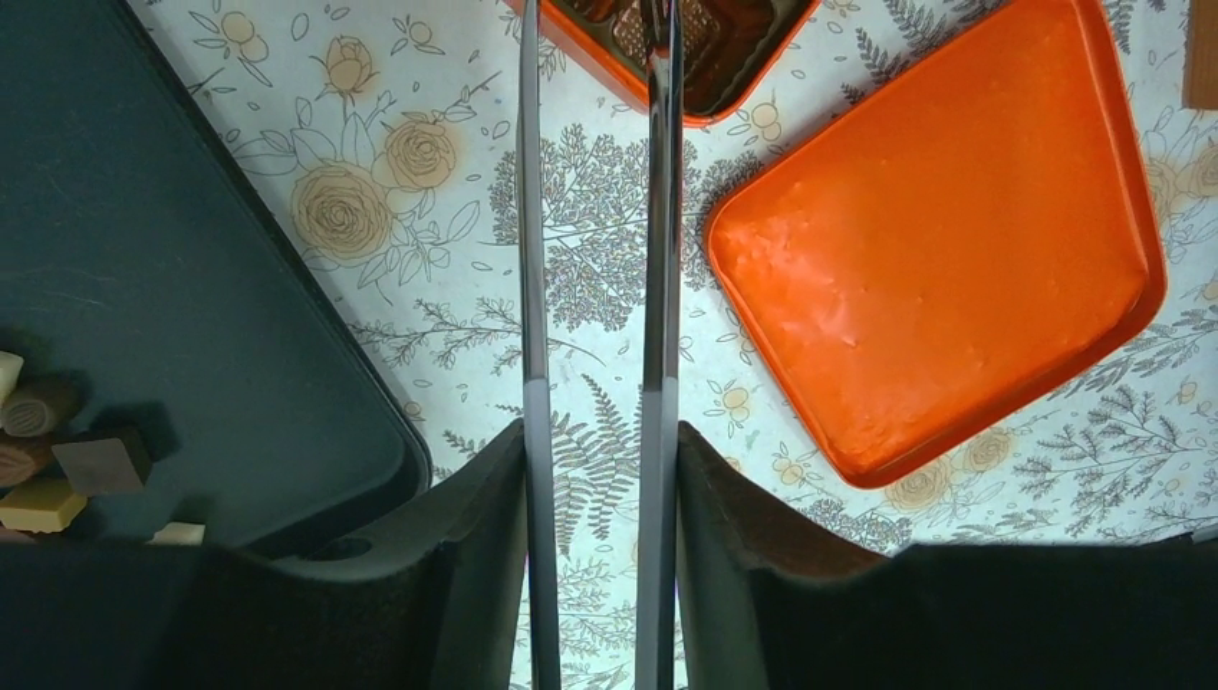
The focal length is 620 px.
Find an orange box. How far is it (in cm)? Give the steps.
Position in the image: (937, 255)
Endpoints: (768, 363), (1133, 131)
Apparent size = √((1133 − 768)² + (363 − 131)²) = 432 px
Real size ≈ 18.9 cm
Distance from the camera = focal length × real size / apparent size = 620 × 18.9 / 432 = 27.1 cm
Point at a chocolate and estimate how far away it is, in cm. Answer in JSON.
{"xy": [104, 456], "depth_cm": 25.9}
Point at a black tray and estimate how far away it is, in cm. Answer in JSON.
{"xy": [163, 298], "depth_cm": 25.3}
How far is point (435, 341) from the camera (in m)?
0.277
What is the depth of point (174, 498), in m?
0.290
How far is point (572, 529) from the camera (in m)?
0.329
